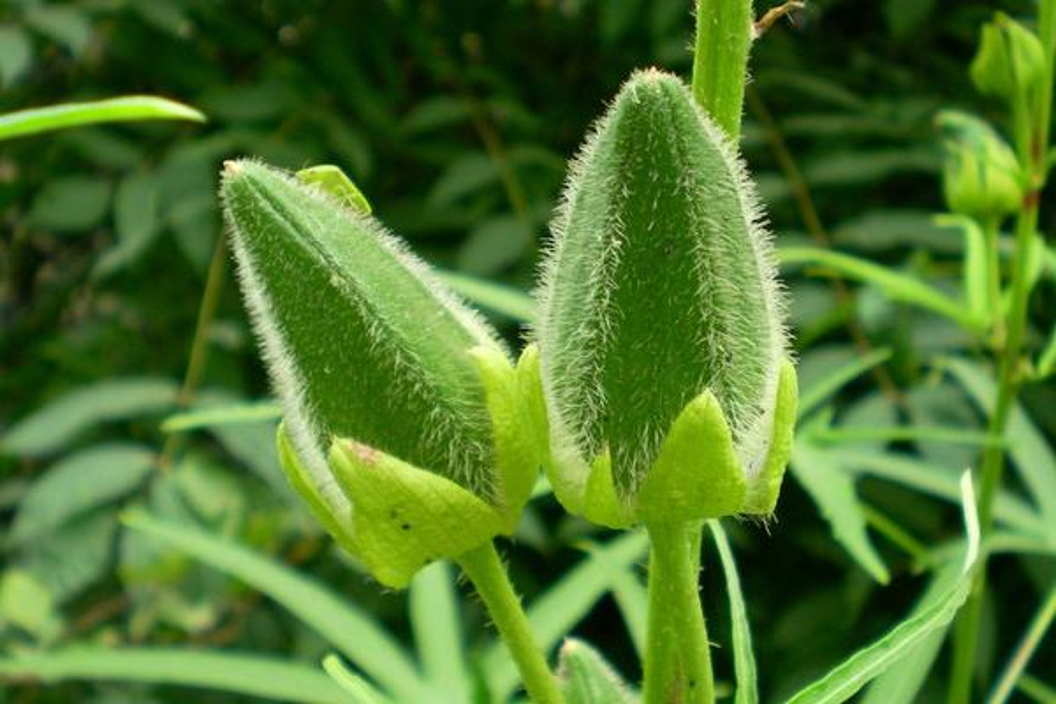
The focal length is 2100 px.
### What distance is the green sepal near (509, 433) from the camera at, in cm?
24.2 centimeters

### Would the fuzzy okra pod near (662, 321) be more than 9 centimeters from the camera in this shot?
Yep

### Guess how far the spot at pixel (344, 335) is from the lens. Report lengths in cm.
24.3 centimeters

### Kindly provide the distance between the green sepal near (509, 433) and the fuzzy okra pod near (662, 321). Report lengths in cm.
2.2 centimeters

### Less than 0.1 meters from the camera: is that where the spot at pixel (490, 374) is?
Nope

